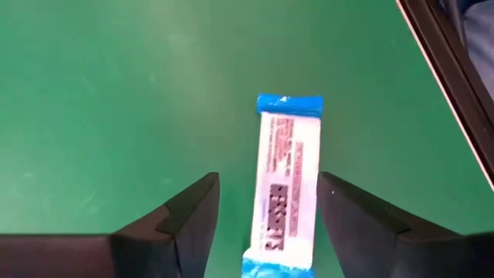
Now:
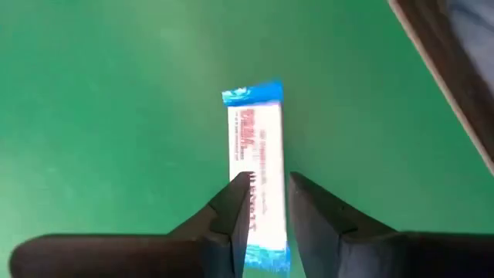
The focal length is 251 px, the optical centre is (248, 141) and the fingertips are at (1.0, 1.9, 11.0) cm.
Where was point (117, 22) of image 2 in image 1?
[123, 24]
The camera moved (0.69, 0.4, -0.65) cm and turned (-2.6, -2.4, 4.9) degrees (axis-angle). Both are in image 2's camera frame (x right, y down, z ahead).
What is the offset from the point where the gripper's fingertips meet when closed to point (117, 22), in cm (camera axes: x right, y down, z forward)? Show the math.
In image 1: (123, 24)
Lens distortion: small
Corrected for the turn = (123, 24) rotated by (2.6, 2.4, -4.9) degrees = (123, 23)
Shift in x = 123 − 117 = 6 px, too small to triangulate
Estimated depth ≈ 15.1 cm
Right of the camera = (x − centre x) × depth / focal length = (117 − 248) × 15.1 / 251 = -7.9 cm
Down from the camera = (y − centre y) × depth / focal length = (22 − 141) × 15.1 / 251 = -7.2 cm
Offset = (right, down, depth) − fingertips = (-7.9, -7.2, 15.1) − (1.0, 1.9, 11.0) = (-8.9, -9.1, 4.1) cm
Between the fingers? no
